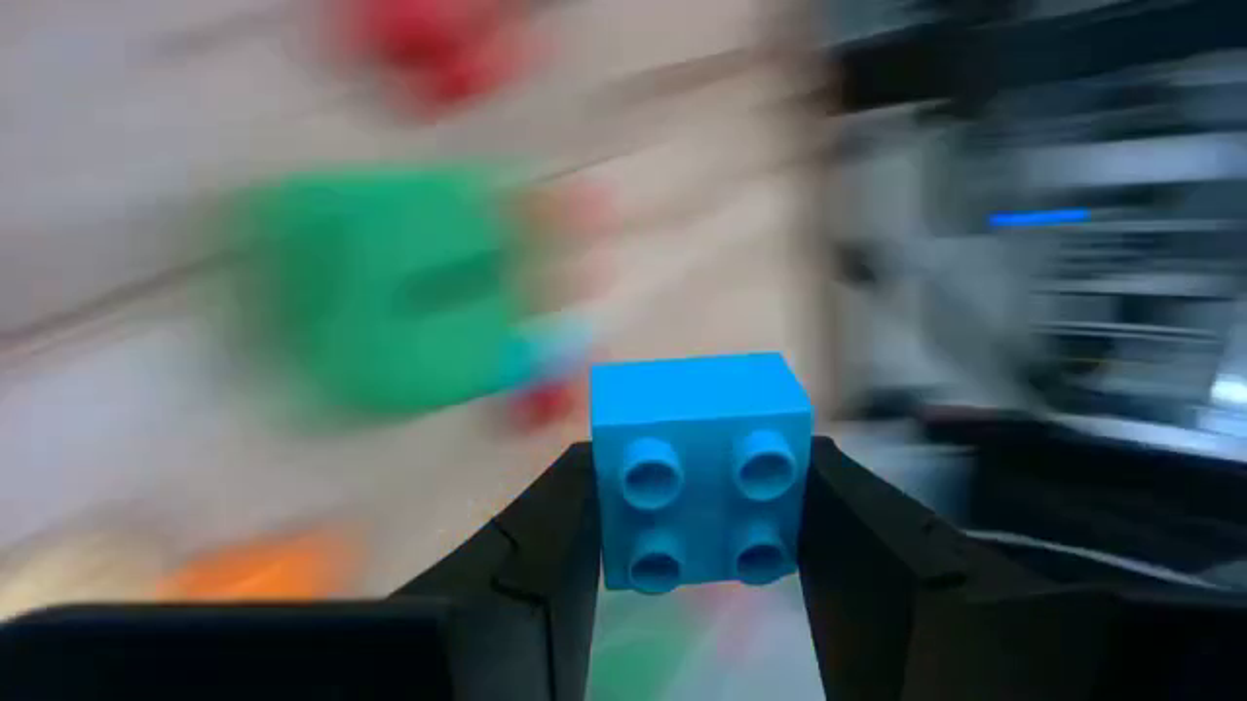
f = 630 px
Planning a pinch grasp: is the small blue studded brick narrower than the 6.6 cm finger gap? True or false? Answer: true
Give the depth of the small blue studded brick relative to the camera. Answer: 9.0 cm
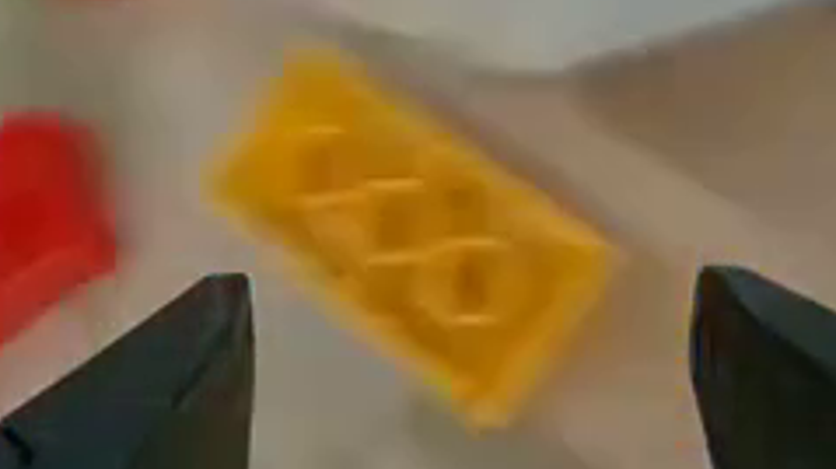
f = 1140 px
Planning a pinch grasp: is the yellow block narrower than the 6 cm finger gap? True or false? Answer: true
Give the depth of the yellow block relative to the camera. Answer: 17.7 cm
